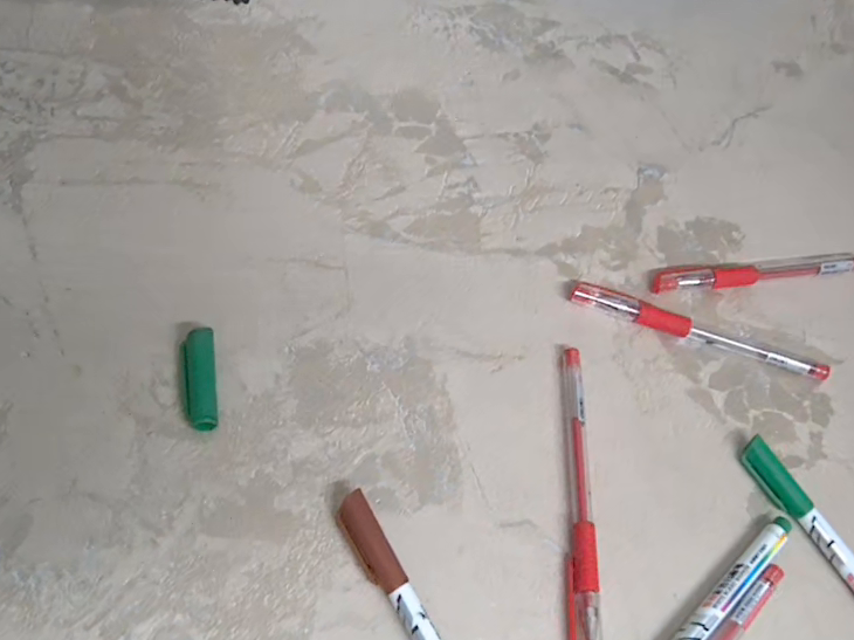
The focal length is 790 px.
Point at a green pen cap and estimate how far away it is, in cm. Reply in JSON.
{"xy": [200, 363], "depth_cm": 33.1}
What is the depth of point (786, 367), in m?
0.420
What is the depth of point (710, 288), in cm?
43.1
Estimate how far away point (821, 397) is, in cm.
42.0
